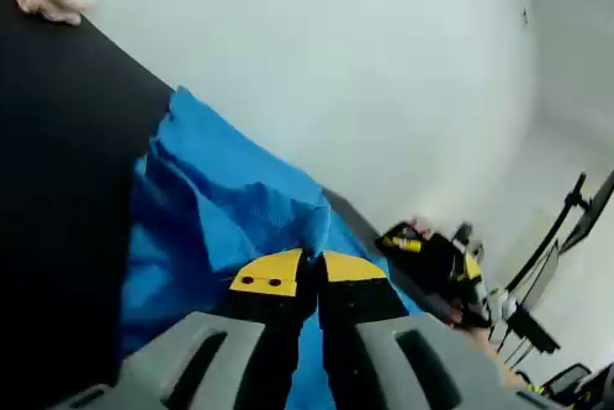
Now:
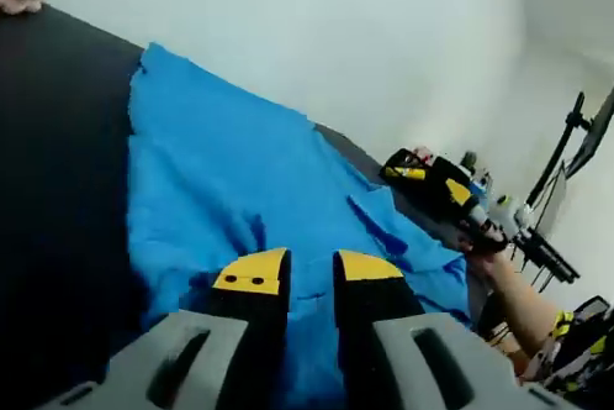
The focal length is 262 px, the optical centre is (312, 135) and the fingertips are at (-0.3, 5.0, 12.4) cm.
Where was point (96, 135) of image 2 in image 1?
[116, 163]
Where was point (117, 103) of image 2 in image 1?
[141, 136]
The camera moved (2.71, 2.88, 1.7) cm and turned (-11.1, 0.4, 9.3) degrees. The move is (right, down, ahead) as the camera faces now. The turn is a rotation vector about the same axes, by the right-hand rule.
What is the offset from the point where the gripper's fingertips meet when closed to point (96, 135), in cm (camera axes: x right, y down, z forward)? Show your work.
Match in image 1: (116, 163)
Lens distortion: too large to triangulate
Depth by eye ≈ 16.6 cm
Right of the camera ≈ -18.4 cm
Down from the camera ≈ 0.0 cm
From the fingertips = (right, down, depth) - fingertips = (-18.4, 0.0, 16.6) - (-0.3, 5.0, 12.4) = (-18.1, -5.0, 4.2) cm
Between the fingers? no
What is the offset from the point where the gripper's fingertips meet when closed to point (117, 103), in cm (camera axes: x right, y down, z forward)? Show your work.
Match in image 1: (141, 136)
Lens distortion: too large to triangulate
Depth by eye ≈ 23.0 cm
Right of the camera ≈ -21.7 cm
Down from the camera ≈ -3.6 cm
From the fingertips = (right, down, depth) - fingertips = (-21.7, -3.6, 23.0) - (-0.3, 5.0, 12.4) = (-21.4, -8.6, 10.6) cm
Between the fingers? no
